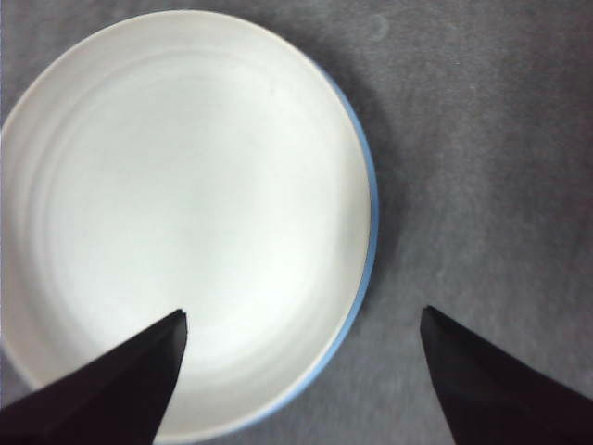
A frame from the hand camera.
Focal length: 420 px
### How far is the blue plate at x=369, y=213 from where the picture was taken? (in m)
Roughly 0.185 meters.

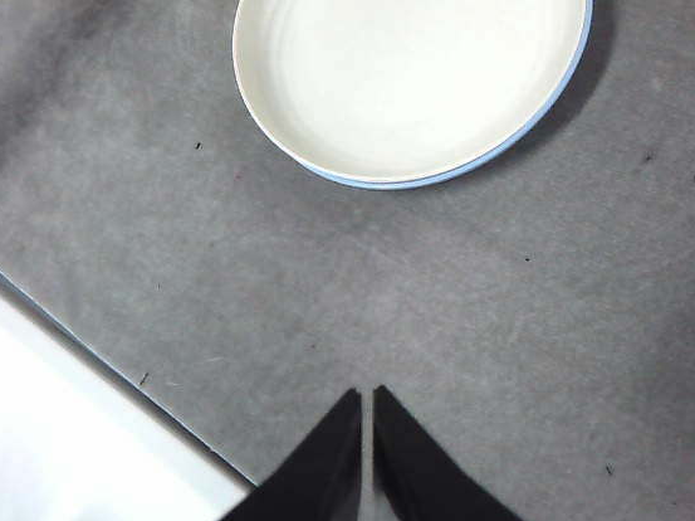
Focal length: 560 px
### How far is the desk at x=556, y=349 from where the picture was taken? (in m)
Roughly 0.276 meters.

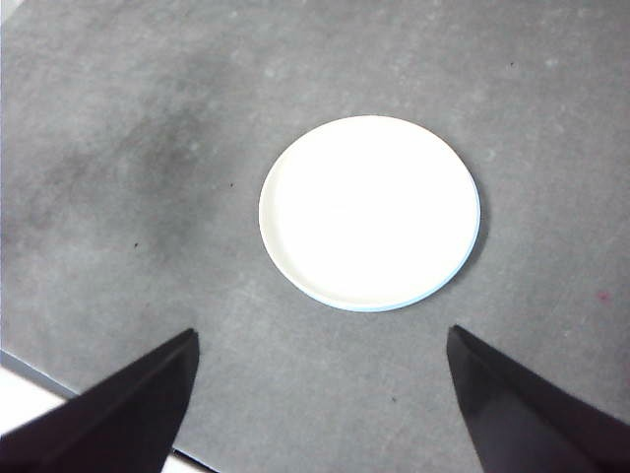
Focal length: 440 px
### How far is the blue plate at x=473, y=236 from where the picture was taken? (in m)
Roughly 0.394 meters.

